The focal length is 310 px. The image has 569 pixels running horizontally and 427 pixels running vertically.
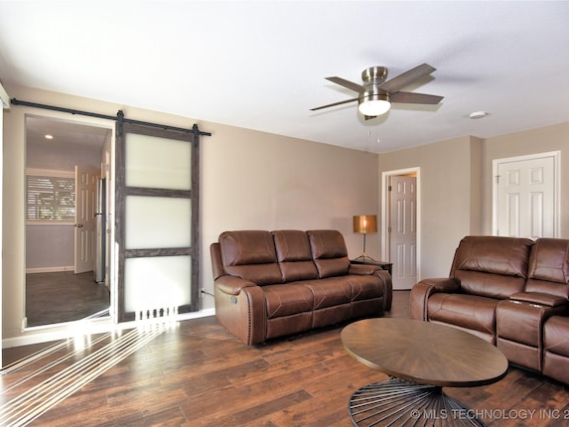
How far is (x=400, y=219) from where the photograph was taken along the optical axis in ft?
18.8

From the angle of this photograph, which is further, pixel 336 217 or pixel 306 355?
pixel 336 217

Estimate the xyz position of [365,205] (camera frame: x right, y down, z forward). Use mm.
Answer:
(1478, -155, 5694)

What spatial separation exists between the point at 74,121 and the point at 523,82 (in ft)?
14.4

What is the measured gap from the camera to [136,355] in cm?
271

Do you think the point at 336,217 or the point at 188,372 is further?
the point at 336,217

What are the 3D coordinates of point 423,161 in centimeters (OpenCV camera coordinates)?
(231, -87, 523)

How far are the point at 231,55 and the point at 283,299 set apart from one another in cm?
222

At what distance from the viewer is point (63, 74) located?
2.69 metres

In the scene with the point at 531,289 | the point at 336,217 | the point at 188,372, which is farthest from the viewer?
the point at 336,217

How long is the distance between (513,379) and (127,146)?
4.18 meters

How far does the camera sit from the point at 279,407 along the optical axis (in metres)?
1.98

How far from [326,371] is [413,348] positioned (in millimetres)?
863

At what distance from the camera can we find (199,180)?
3909 mm

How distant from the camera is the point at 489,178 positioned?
4.80 metres

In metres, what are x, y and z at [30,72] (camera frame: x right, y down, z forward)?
(-2.23, -1.23, 2.65)

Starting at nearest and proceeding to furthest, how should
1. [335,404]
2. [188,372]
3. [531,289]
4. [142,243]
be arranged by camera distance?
[335,404] → [188,372] → [531,289] → [142,243]

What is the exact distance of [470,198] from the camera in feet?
15.2

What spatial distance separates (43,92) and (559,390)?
198 inches

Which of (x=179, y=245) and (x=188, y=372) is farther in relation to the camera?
(x=179, y=245)

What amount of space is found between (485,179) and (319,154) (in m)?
2.55

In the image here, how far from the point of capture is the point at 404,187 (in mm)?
5763

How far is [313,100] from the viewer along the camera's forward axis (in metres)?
3.33
